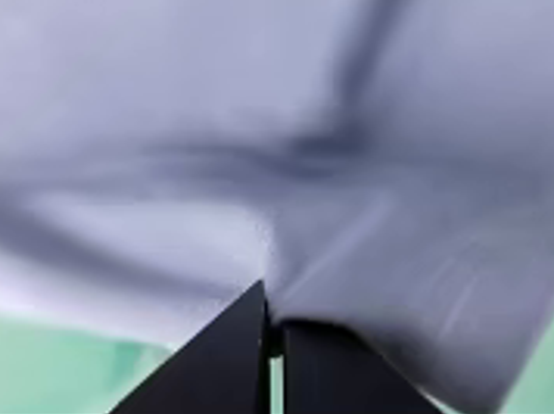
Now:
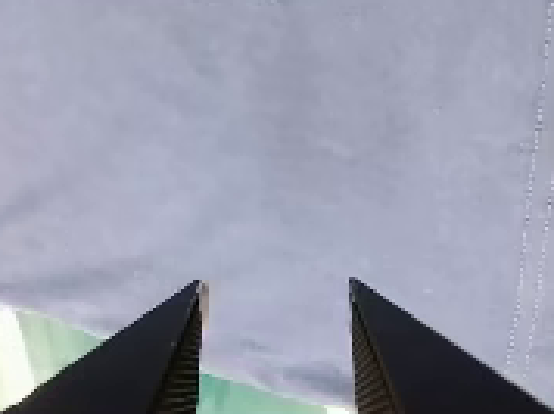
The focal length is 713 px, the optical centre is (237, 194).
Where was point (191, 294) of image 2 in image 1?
on the gripper
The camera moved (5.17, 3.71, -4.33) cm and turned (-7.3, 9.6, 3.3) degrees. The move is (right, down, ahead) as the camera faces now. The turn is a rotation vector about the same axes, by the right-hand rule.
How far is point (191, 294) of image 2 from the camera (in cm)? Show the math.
In image 1: it moves with the camera, so can't triangulate
Depth by eye ≈ 15.7 cm
